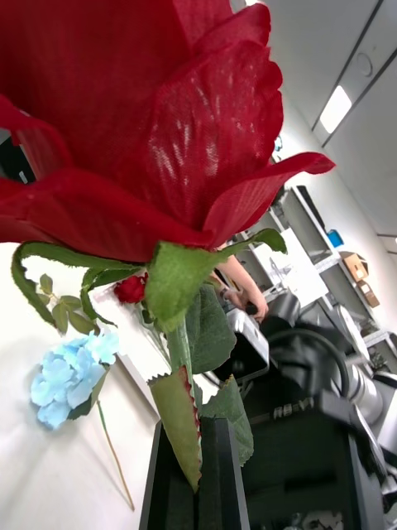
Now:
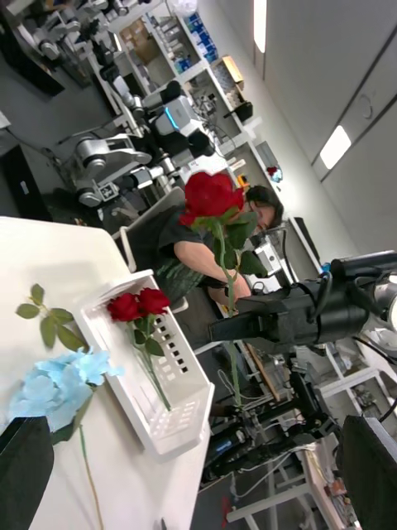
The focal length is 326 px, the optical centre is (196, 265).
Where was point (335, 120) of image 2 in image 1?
[334, 81]
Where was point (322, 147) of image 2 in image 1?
[321, 111]
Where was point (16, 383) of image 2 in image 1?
[35, 367]
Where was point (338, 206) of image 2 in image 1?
[341, 171]
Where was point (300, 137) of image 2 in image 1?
[299, 101]
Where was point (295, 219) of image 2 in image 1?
[298, 187]
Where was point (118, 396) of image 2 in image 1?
[131, 373]
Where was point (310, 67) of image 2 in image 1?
[305, 25]
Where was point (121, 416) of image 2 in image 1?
[136, 391]
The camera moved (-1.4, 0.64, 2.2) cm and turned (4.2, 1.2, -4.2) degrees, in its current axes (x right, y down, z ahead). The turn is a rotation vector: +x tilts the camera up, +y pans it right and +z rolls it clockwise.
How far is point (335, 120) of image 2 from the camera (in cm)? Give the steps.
Match in image 1: (334, 81)
Lens distortion: small
Without the rotation = (334, 81) rotated by (-4.2, -1.2, 4.2) degrees = (333, 122)
Shift in x = 333 - 335 = -2 px, too small to triangulate
Depth by eye ≈ 417.6 cm
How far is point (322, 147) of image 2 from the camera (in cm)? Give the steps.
Match in image 1: (321, 111)
Lens distortion: small
Without the rotation = (321, 111) rotated by (-4.2, -1.2, 4.2) degrees = (319, 149)
Shift in x = 319 - 322 = -3 px, too small to triangulate
Depth by eye ≈ 498.2 cm
